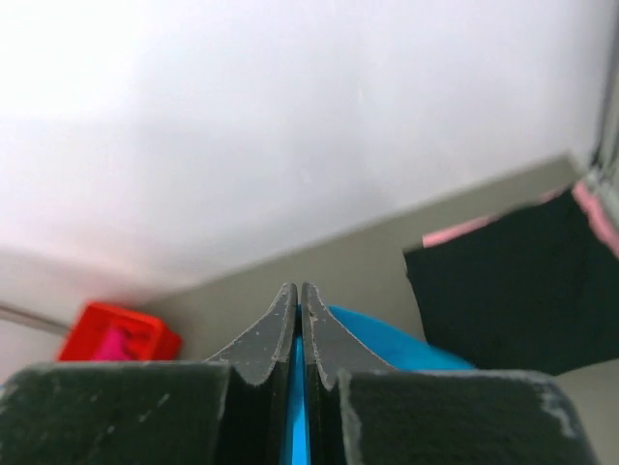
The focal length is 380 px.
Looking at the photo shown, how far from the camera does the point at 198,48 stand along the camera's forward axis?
0.412 metres

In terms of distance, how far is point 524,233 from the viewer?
1.711ft

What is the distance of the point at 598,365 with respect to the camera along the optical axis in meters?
0.445

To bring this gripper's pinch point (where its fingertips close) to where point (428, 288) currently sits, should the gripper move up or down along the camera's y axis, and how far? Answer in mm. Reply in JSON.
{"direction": "down", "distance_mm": 57}

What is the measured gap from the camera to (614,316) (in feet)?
1.408

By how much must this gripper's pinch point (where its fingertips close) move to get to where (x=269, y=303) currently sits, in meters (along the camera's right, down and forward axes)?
(-0.073, 0.109, 0.574)

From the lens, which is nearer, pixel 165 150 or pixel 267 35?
pixel 267 35

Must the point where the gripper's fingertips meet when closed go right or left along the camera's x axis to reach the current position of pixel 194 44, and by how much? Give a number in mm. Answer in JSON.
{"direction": "left", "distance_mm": 121}

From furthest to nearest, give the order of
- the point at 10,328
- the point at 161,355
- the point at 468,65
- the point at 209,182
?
1. the point at 10,328
2. the point at 161,355
3. the point at 209,182
4. the point at 468,65

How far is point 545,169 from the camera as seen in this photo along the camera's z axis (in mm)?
595

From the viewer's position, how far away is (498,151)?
580mm

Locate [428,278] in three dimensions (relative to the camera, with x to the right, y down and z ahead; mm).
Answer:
(178, 64, 565)

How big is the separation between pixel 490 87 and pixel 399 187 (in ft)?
0.664

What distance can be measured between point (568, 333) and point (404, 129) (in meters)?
0.327

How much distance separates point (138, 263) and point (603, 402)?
77.2 cm

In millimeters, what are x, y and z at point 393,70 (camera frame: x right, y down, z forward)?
(101, -198, 453)

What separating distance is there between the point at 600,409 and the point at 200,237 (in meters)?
0.632

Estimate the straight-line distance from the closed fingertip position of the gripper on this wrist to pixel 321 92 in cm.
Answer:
37.8

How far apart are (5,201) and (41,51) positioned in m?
0.300

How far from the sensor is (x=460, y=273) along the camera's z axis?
54.3 centimetres

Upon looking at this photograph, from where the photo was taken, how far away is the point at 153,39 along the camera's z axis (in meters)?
0.399

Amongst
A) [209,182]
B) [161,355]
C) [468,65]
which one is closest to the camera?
[468,65]

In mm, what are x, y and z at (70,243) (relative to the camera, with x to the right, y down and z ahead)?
(-440, 14, 690)

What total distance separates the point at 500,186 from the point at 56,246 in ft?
2.589

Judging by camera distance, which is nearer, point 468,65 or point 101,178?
point 468,65

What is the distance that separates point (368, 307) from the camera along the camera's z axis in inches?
24.46
